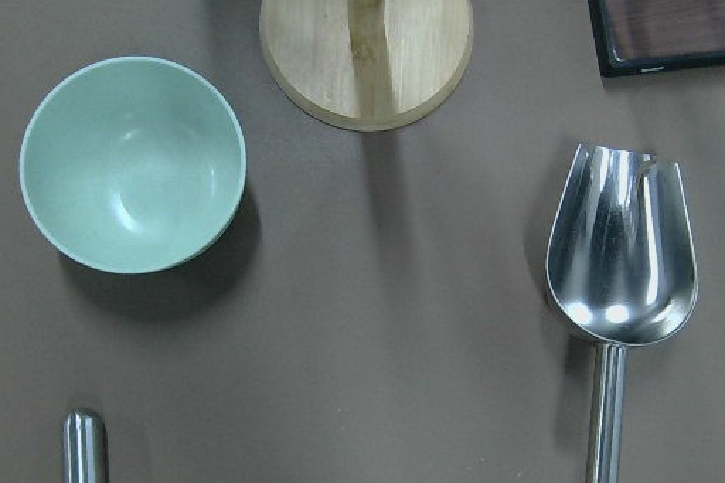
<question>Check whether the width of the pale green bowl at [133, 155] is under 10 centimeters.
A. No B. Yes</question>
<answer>A</answer>
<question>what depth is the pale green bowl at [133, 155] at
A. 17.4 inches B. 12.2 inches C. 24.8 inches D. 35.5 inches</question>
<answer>A</answer>
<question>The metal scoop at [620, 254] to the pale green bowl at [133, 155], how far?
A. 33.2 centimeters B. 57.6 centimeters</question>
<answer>A</answer>
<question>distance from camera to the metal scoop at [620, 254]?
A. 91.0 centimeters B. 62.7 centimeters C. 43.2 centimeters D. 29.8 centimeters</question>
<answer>C</answer>
